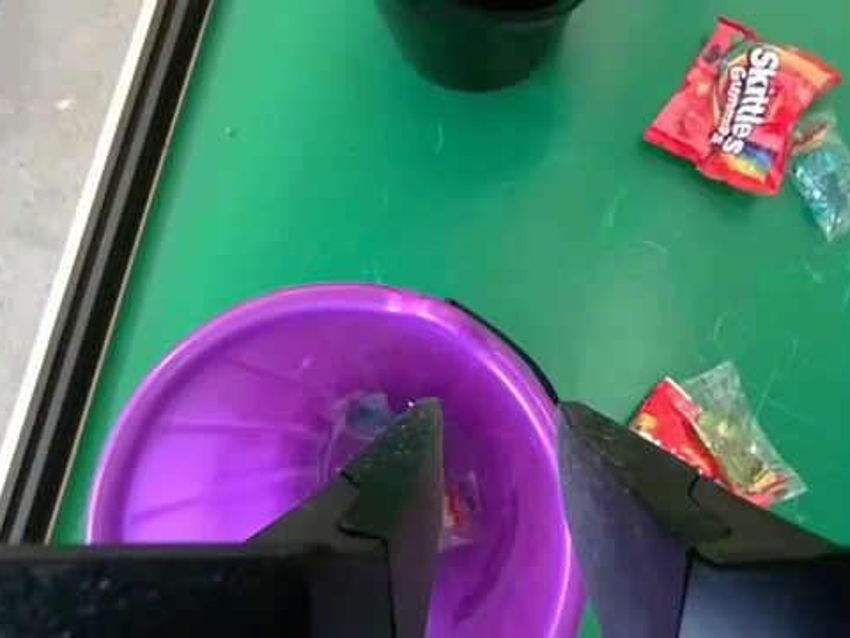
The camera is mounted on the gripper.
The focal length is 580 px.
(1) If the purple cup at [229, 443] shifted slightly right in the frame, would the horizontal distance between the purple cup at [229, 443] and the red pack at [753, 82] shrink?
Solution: yes
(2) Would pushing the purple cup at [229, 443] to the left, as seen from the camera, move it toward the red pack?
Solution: no
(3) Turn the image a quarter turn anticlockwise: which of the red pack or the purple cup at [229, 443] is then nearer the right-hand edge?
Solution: the purple cup
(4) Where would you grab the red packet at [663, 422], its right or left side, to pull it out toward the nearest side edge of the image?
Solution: right
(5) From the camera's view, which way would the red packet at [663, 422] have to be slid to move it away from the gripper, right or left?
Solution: right
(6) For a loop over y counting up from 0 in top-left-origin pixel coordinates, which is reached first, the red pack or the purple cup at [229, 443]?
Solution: the red pack
